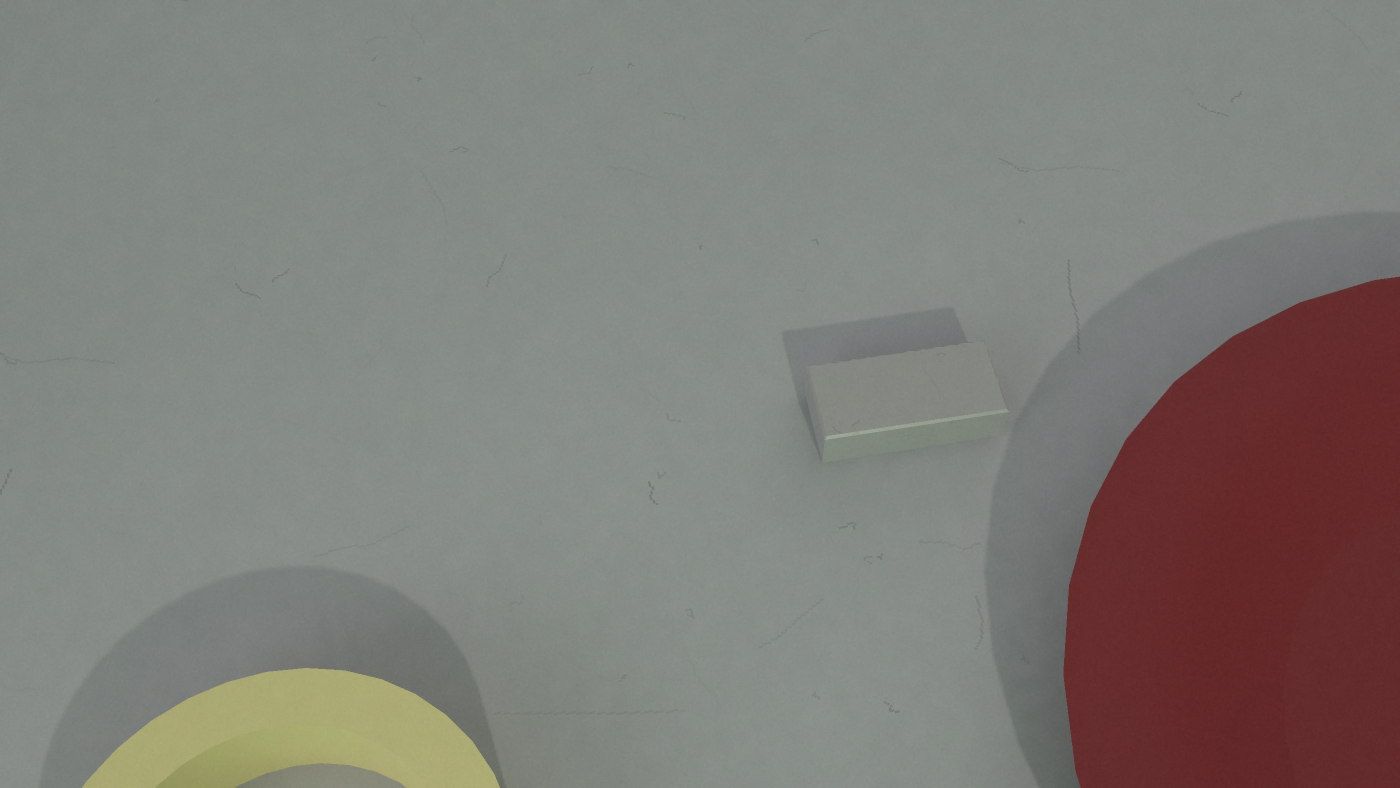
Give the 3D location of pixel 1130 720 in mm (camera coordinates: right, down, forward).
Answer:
(97, 74, 338)

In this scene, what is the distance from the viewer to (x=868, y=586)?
0.379 metres

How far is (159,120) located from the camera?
0.475 m

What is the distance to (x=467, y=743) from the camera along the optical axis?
1.089 ft

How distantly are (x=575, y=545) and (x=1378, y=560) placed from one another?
203mm

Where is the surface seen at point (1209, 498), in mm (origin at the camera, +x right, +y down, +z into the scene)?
(128, 26, 375)

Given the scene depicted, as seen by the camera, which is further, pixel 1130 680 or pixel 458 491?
pixel 458 491

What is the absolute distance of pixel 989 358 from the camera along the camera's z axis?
40.3cm

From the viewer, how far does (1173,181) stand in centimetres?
45.5

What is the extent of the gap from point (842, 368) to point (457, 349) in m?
0.109

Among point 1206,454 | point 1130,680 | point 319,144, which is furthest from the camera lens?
point 319,144

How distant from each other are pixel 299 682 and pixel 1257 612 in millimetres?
229

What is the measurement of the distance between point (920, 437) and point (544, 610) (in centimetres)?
10.9

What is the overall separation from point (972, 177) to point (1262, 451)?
0.410 feet

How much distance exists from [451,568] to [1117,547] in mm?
166

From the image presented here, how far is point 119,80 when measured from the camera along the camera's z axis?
48.5 cm

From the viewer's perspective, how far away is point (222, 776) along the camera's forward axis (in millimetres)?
344

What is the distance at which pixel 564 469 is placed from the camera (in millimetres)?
400

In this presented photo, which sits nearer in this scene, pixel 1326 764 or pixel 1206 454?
pixel 1326 764

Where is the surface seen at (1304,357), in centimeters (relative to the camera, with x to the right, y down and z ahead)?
(15.9, -1.0, 39.3)

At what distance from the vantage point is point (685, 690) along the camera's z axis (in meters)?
0.364

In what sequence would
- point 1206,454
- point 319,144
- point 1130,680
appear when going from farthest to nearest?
point 319,144 → point 1206,454 → point 1130,680

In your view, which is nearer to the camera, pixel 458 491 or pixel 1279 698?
pixel 1279 698
